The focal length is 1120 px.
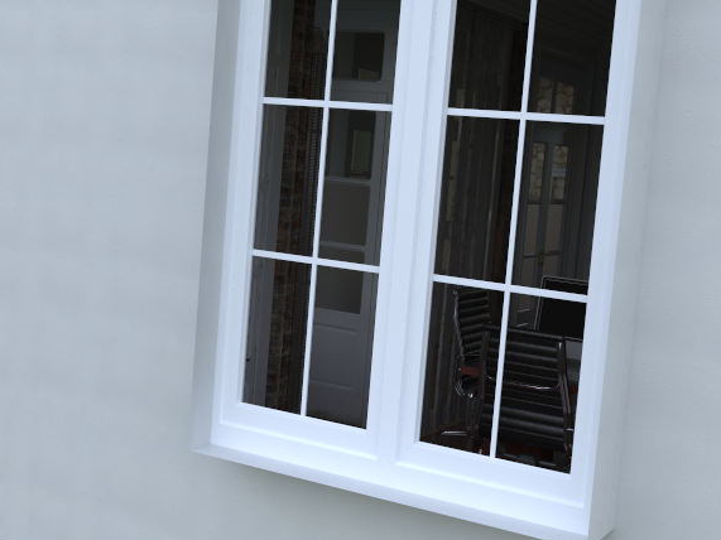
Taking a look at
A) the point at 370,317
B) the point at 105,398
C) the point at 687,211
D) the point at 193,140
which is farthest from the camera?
the point at 370,317

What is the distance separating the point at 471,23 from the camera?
712 centimetres

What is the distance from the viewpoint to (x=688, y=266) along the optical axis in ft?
11.0

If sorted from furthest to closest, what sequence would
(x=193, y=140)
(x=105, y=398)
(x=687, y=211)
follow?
(x=105, y=398) → (x=193, y=140) → (x=687, y=211)

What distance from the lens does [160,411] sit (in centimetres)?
444

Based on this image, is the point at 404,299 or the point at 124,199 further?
the point at 124,199

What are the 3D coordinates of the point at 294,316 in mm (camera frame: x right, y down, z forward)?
(-340, 239, 5833)

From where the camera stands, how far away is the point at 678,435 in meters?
3.39

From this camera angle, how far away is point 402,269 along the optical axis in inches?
146

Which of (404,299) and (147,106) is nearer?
(404,299)

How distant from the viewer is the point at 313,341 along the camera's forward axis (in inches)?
296

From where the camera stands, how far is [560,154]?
8.80 m

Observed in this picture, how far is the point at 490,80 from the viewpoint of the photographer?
7470 millimetres

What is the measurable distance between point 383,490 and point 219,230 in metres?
1.10

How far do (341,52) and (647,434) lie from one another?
443cm

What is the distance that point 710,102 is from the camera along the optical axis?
10.8ft

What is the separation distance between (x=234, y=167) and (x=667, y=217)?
5.09ft

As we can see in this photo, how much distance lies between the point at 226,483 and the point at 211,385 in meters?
0.43

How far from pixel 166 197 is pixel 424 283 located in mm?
1237

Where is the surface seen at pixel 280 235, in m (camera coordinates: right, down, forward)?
(-0.40, -0.18, 5.67)

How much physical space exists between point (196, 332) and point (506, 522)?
129cm

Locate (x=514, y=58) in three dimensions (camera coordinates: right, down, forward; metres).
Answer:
(1.07, -1.48, 7.74)
